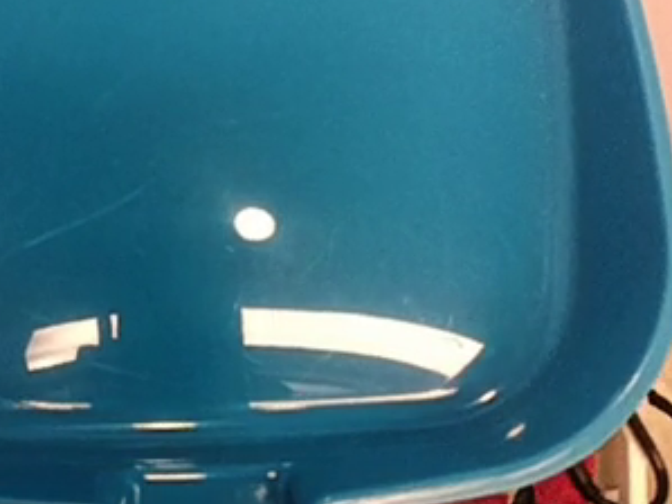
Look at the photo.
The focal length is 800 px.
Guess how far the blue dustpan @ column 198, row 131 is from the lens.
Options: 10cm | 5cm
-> 10cm
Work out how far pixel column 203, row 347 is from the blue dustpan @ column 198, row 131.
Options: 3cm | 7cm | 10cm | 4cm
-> 3cm
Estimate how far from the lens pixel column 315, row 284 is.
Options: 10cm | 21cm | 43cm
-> 10cm
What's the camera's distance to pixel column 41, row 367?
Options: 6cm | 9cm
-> 9cm
